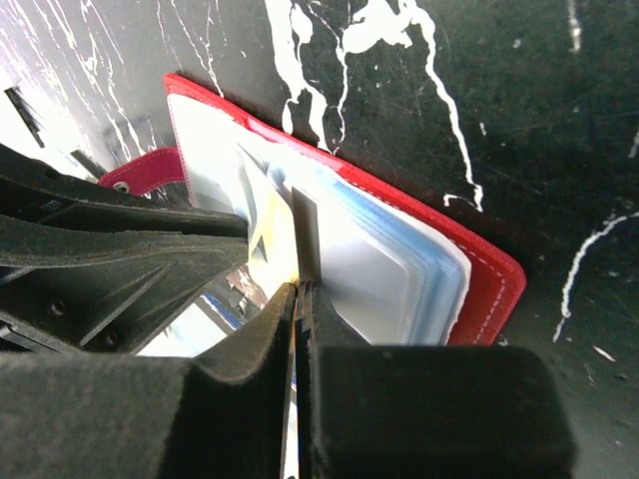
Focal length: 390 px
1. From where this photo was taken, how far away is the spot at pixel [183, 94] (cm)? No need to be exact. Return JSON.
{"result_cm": 16}
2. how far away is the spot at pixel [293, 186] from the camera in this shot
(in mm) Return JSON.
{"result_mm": 125}
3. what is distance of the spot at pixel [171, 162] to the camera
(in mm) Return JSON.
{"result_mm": 198}
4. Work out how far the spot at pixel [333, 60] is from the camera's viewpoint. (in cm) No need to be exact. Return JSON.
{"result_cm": 10}
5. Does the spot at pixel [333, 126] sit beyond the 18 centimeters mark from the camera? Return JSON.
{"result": false}
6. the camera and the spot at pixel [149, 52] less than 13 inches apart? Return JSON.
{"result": true}
